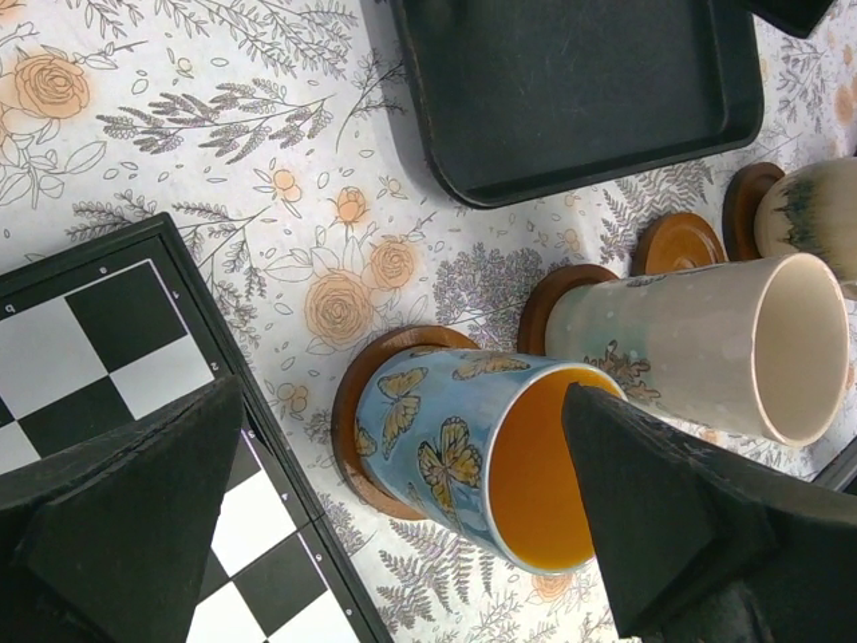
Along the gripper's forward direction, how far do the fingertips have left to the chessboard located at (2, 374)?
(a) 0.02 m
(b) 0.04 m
(b)
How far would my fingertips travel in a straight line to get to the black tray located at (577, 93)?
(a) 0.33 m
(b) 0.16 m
(a)
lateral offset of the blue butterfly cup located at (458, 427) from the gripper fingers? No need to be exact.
0.02 m right
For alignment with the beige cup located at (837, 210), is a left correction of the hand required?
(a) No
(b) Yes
(a)
